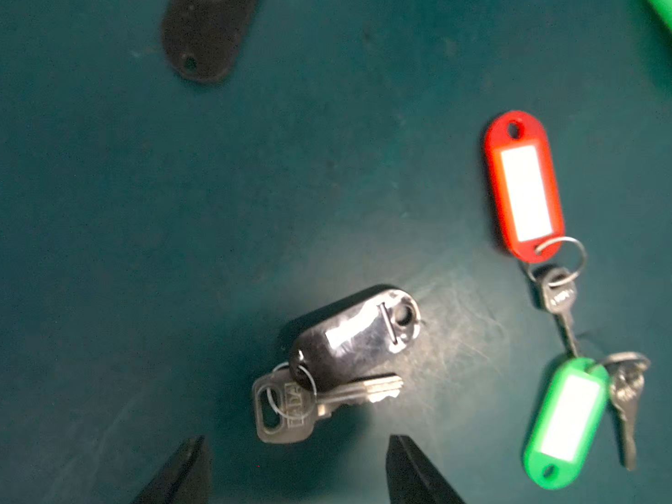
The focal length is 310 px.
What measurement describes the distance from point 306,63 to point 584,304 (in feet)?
0.416

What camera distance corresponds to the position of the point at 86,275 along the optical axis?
0.292 ft

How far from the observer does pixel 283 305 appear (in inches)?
4.03

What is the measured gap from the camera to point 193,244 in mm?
95

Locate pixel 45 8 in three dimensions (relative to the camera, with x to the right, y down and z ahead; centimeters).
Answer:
(-8.6, -6.8, 8.2)

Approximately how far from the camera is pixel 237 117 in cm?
9.5

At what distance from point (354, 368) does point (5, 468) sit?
0.120m

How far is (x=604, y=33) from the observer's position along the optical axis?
0.388 ft

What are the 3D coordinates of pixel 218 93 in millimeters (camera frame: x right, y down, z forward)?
(-38, -47, 94)

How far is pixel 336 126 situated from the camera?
0.335 ft

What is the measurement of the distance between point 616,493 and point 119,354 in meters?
0.193

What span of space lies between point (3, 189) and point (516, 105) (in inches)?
6.61

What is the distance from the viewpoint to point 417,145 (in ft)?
0.354

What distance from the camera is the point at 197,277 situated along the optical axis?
9.6 cm

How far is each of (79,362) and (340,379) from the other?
3.39 inches

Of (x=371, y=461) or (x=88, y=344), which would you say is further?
(x=371, y=461)

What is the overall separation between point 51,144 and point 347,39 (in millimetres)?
98

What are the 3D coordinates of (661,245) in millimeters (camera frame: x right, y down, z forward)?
(118, -2, 129)

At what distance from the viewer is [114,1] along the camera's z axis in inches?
3.39

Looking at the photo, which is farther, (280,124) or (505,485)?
(505,485)
